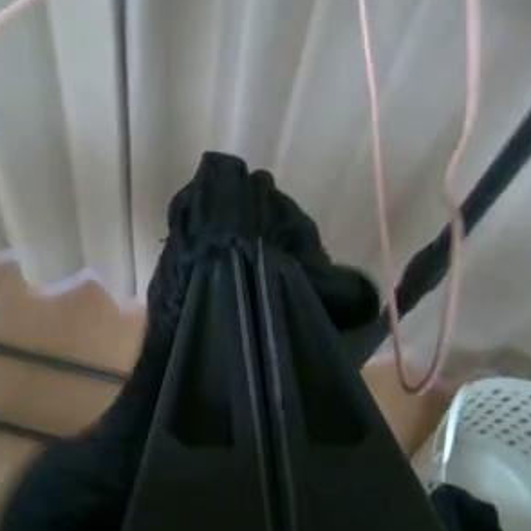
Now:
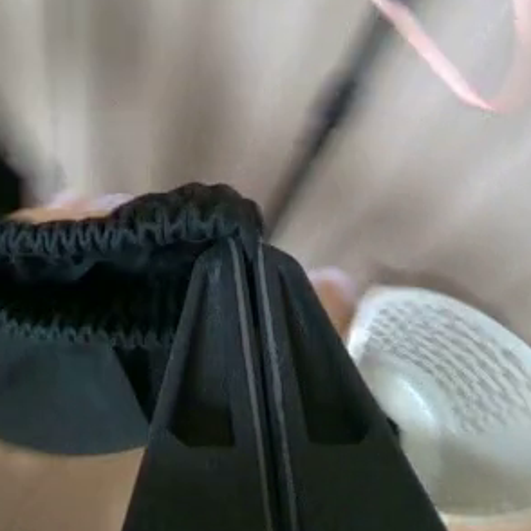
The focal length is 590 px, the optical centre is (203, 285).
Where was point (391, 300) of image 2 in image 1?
[479, 389]
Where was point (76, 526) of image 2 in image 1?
out of view
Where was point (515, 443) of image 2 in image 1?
out of view
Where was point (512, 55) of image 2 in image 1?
out of view
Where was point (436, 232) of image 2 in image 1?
[515, 315]
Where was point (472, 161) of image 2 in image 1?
out of view
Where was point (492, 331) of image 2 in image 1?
out of view
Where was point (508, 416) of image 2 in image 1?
out of view
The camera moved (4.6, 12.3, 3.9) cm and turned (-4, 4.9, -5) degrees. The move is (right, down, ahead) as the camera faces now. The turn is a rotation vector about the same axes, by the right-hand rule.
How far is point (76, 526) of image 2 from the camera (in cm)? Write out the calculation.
In image 1: out of view, so can't triangulate
Estimated depth ≈ 106.9 cm
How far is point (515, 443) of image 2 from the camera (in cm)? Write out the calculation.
In image 1: out of view, so can't triangulate
Estimated depth ≈ 106.8 cm
